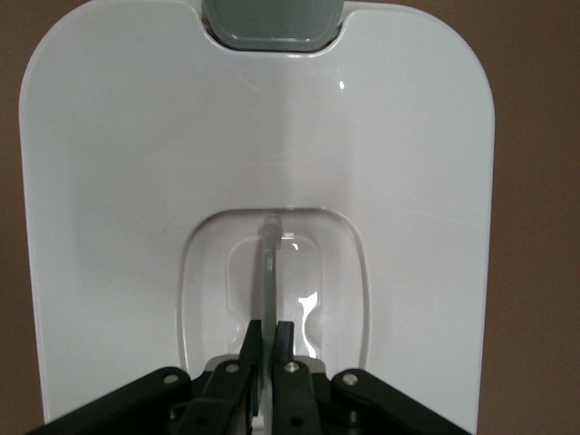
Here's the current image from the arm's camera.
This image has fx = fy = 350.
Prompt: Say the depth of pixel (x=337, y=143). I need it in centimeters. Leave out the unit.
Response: 17.9

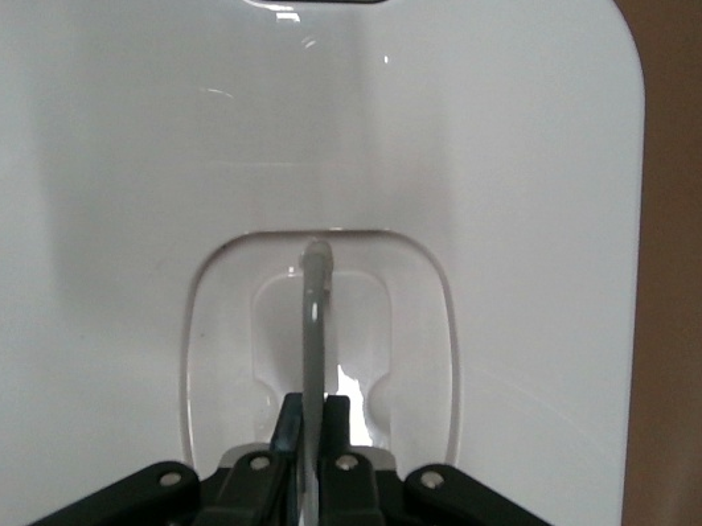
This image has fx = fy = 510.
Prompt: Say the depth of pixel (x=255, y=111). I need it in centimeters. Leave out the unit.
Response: 16.1

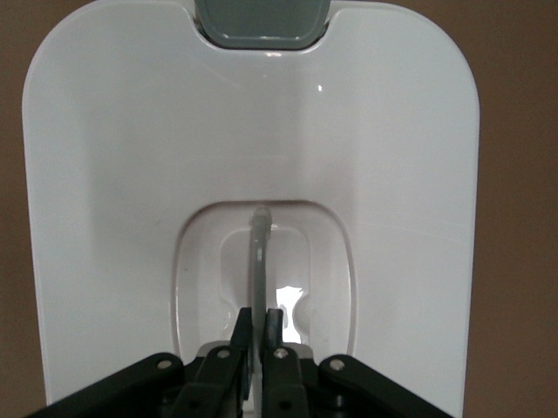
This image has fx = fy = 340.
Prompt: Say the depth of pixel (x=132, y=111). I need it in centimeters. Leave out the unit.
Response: 16.2

